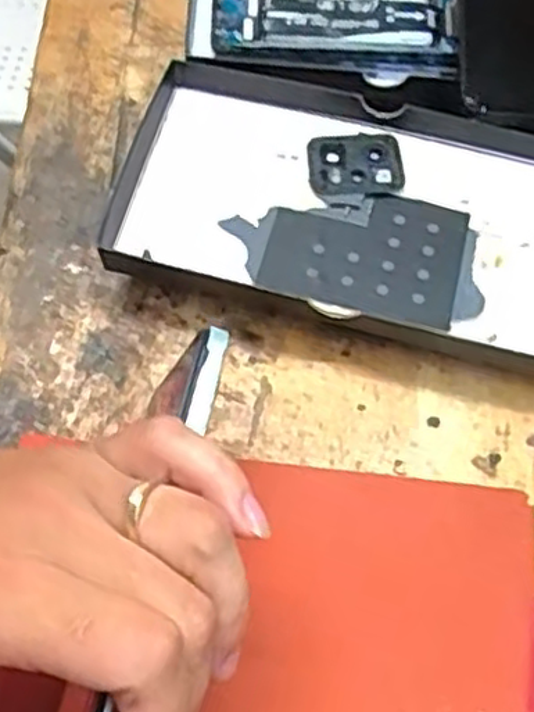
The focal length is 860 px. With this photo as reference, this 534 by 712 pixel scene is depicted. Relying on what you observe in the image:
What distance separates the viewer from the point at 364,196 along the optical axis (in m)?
0.38

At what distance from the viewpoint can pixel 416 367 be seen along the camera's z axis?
0.37 metres

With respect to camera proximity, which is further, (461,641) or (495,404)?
(495,404)

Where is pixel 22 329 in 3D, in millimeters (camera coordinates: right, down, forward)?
(-103, -11, 365)

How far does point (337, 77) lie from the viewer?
1.290 feet

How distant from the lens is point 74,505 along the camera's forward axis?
235 mm

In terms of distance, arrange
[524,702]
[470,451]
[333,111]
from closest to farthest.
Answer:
[524,702] → [470,451] → [333,111]

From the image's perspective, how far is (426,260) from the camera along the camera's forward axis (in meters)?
0.37

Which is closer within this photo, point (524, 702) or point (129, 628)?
point (129, 628)

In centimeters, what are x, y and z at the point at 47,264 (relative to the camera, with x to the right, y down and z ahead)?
(-9.6, -4.0, 38.1)

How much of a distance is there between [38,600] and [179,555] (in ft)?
0.13

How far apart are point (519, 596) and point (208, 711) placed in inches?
4.76

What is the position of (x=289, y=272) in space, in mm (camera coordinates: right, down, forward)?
(9, -35, 364)

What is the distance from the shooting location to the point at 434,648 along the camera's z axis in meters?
0.30

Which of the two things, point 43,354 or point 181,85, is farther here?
point 181,85

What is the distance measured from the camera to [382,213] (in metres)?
0.38

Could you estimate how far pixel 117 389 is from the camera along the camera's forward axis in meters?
0.36

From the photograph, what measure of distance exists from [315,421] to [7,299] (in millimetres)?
142

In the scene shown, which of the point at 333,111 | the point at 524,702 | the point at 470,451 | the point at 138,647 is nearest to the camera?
the point at 138,647

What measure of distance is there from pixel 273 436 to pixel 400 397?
0.06 meters

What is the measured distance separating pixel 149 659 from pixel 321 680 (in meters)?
0.11

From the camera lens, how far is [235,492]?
247mm

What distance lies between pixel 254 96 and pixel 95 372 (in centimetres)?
14.6
